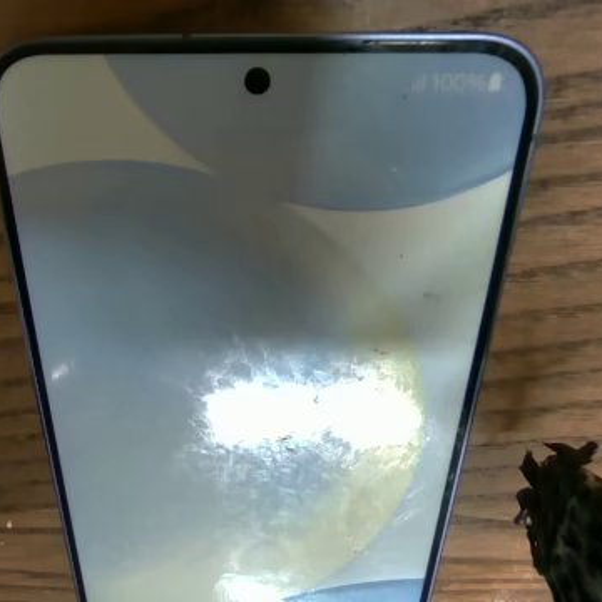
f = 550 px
### How far do I need to slide sideways to line up with the phone, in millimeters? Positive means right.
5

### How far vertically does the phone sit from the gripper's forward line, in the gripper's own frame, in millimeters? Use signs: + is down.
-28

### What's the forward offset of the phone from the fingertips along the tool axis, in millimeters?
6

